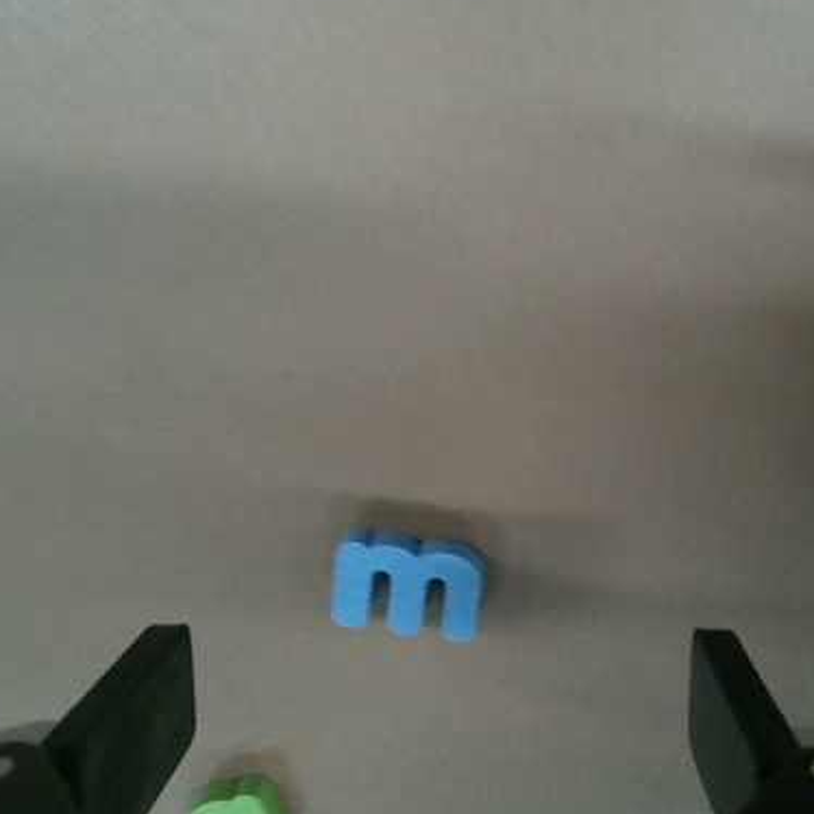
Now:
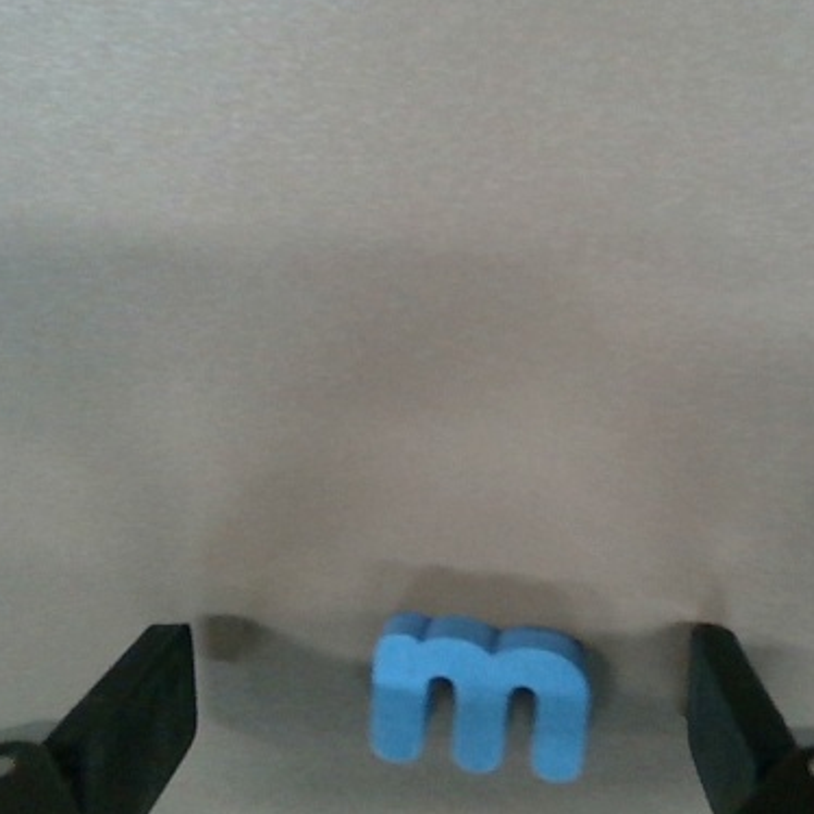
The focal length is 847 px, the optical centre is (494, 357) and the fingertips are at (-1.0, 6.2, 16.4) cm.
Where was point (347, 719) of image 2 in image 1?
[314, 599]
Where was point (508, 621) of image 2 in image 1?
[428, 534]
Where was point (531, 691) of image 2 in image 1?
[443, 581]
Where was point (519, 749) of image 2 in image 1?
[433, 620]
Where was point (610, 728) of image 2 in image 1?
[495, 605]
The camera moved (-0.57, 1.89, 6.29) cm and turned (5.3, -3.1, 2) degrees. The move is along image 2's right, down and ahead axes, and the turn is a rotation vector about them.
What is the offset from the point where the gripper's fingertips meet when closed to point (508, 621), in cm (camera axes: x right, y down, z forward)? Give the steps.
In image 1: (428, 534)
Lens distortion: small
Corrected for the turn = (428, 534) rotated by (-5.3, 3.1, -2) degrees = (481, 619)
Parallax in x = 481 - 508 = -27 px
Pixels from centre = 481 - 494 = -13 px
Depth = (focal length · move right - pixels from centre · move ahead) / parallax = (847 · (-0.57) - (-13) · 6.29) / (-27) = (-482.79 - (-81.77)) / (-27) = -401.02 / (-27) = 14.9 cm
Right of the camera = (x - centre x) · depth / focal length = (508 - 494) · 14.9 / 847 = 0.2 cm
Down from the camera = (y - centre y) · depth / focal length = (621 - 357) · 14.9 / 847 = 4.6 cm
From the fingertips = (right, down, depth) - fingertips = (0.2, 4.6, 14.9) - (-1.0, 6.2, 16.4) = (1.2, -1.6, -1.5) cm
Between the fingers? maybe
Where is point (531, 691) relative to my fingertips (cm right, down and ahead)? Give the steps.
In image 1: (443, 581)
Lens distortion: small
Corrected for the turn = (443, 581) rotated by (-5.3, 3.1, -2) degrees = (498, 668)
Parallax in x = 498 - 531 = -33 px
Pixels from centre = 498 - 494 = 4 px
Depth = (focal length · move right - pixels from centre · move ahead) / parallax = (847 · (-0.57) - 4 · 6.29) / (-33) = (-482.79 - 25.16) / (-33) = -507.95 / (-33) = 15.4 cm
Right of the camera = (x - centre x) · depth / focal length = (531 - 494) · 15.4 / 847 = 0.7 cm
Down from the camera = (y - centre y) · depth / focal length = (691 - 357) · 15.4 / 847 = 6.1 cm
From the fingertips = (right, down, depth) - fingertips = (0.7, 6.1, 15.4) - (-1.0, 6.2, 16.4) = (1.7, -0.1, -1.0) cm
Between the fingers? yes
